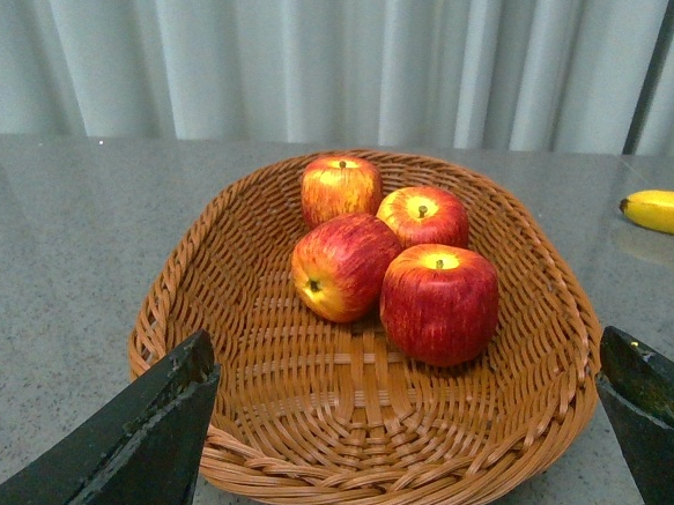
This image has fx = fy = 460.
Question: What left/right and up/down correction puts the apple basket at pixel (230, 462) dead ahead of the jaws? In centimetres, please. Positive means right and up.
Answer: [-5.4, -8.3]

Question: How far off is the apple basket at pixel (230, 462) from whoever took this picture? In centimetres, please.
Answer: 16.5

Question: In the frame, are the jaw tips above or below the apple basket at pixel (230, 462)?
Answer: above

